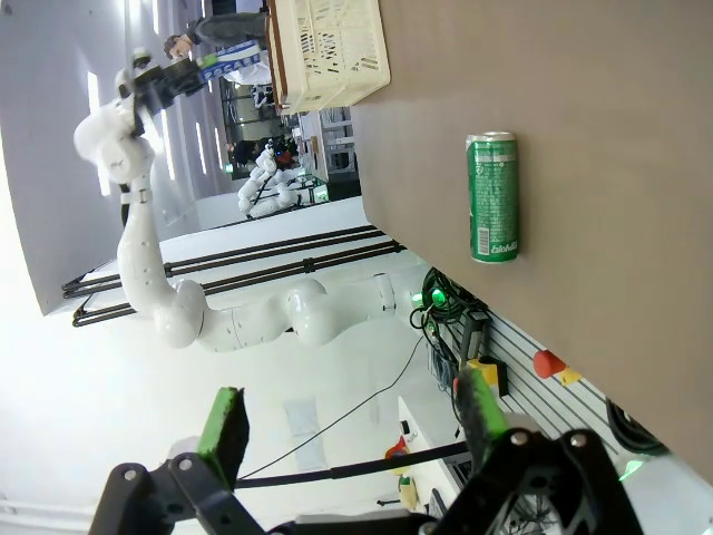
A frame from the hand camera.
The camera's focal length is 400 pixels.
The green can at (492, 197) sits 39.4cm from the camera.
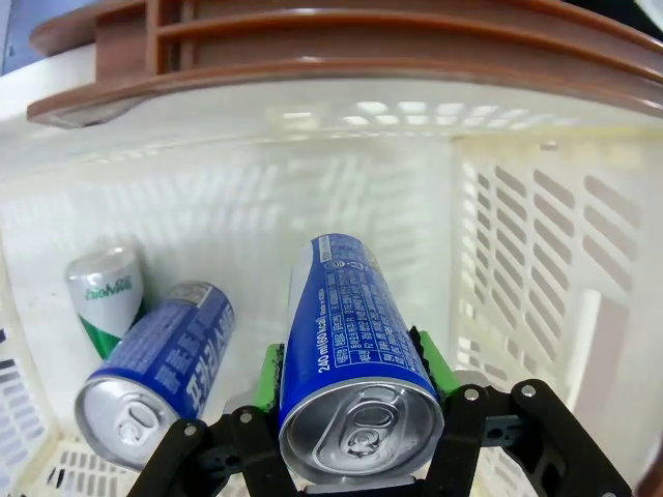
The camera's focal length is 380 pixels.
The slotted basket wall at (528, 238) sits 16.9cm from the camera.
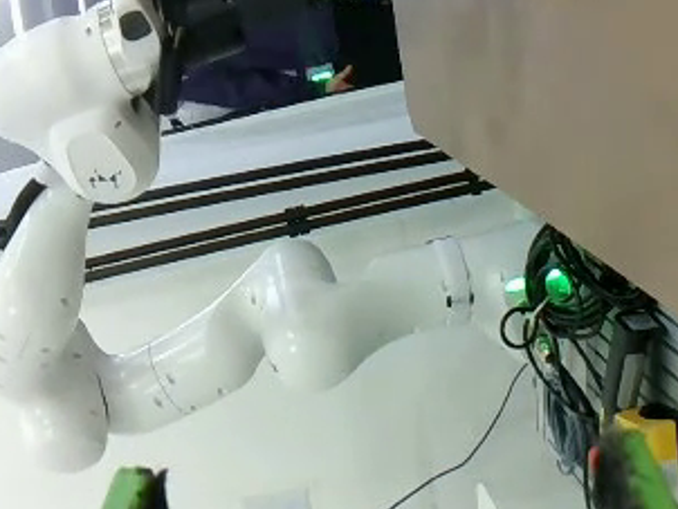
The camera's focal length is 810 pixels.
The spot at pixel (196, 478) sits 224.5cm from the camera.
